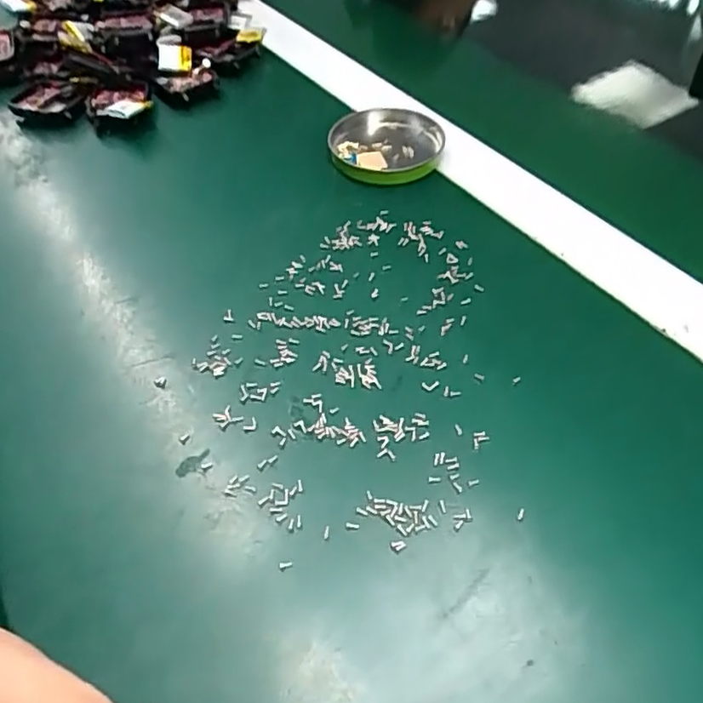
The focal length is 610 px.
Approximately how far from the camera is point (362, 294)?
0.919 ft

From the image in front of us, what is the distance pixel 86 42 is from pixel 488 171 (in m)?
0.28

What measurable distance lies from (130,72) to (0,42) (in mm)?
102

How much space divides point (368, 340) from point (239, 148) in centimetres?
22.7

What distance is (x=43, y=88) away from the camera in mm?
399

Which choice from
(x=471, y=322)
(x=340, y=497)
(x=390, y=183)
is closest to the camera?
(x=340, y=497)

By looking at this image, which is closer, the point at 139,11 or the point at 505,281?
the point at 505,281

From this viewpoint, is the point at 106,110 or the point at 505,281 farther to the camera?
the point at 106,110

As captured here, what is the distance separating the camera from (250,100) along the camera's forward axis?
16.26 inches

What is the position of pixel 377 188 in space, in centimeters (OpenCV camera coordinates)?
(1.5, -9.1, 34.2)

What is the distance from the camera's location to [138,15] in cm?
42.5

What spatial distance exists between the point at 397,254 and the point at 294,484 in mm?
134

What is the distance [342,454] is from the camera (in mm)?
232

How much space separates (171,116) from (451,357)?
0.27 meters

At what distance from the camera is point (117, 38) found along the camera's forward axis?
1.300 ft

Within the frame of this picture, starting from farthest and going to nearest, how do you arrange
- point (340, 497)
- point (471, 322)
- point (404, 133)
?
1. point (404, 133)
2. point (471, 322)
3. point (340, 497)

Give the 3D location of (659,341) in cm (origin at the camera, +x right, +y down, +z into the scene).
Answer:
(13.3, -0.4, 26.4)

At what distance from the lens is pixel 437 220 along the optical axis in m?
0.31

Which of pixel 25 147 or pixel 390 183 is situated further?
pixel 25 147

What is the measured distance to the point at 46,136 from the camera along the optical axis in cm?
38.9

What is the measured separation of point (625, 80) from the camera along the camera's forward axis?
237.0 cm

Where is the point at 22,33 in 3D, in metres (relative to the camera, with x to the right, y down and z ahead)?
(-0.228, -0.221, 0.424)

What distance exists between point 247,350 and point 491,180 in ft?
0.63
